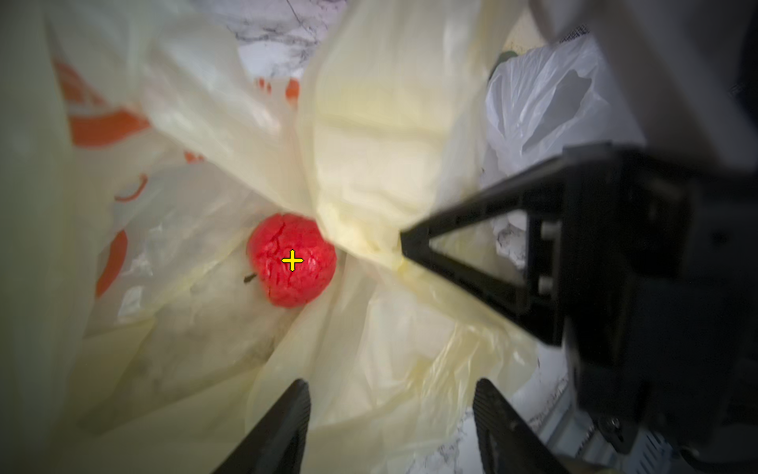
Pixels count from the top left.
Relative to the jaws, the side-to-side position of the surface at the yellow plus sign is 6.7 centimetres left.
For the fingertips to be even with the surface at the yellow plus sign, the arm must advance 10.0 centimetres.
